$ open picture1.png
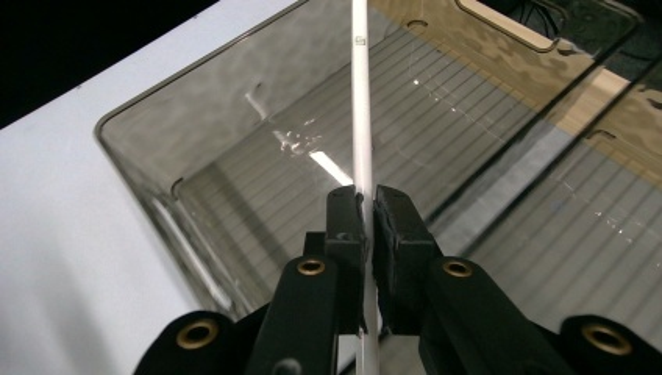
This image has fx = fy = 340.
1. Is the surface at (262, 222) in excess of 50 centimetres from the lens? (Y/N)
N.
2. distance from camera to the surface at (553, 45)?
22.4 centimetres.
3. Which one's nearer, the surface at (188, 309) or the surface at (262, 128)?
The surface at (188, 309).
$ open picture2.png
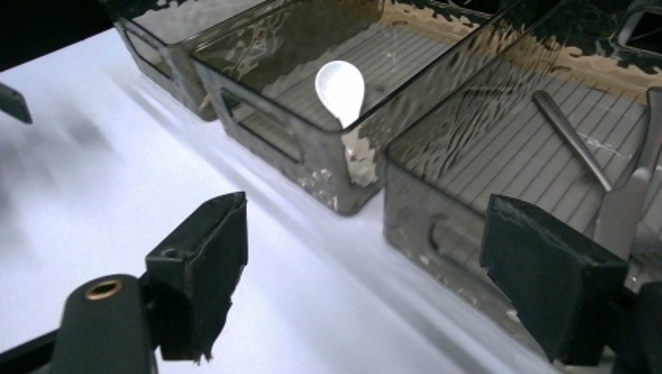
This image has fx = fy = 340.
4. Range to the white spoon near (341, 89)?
29.7 centimetres.
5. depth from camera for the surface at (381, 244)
21.3 centimetres.
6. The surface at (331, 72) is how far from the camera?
30.5 centimetres.
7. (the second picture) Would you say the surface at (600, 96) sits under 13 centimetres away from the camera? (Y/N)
N.
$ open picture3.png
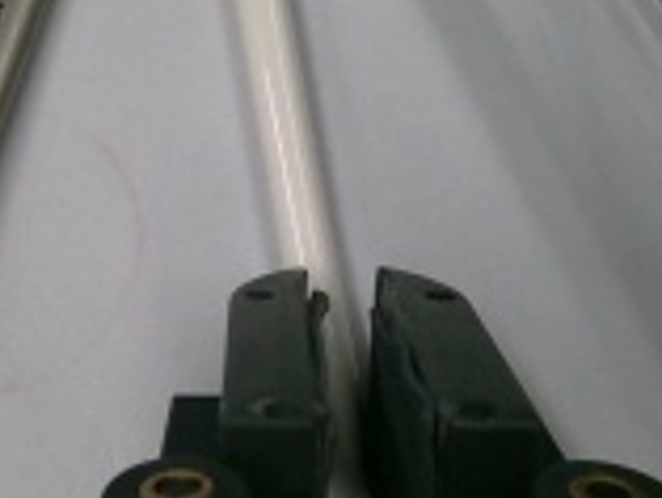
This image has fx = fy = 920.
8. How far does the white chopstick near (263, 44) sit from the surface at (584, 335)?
5.6 centimetres.
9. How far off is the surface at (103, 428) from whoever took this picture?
10.7 centimetres.
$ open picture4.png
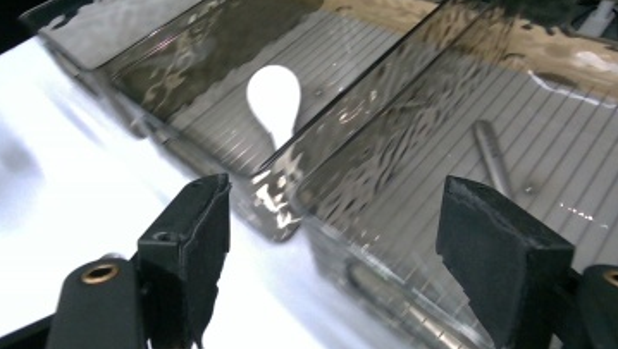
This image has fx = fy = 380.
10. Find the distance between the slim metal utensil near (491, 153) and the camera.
26.2 centimetres.
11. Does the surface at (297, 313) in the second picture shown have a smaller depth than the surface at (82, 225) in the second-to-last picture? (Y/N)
N.
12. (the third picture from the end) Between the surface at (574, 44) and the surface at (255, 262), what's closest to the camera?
The surface at (255, 262).
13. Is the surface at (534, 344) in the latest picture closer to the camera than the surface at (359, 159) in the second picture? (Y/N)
Y.
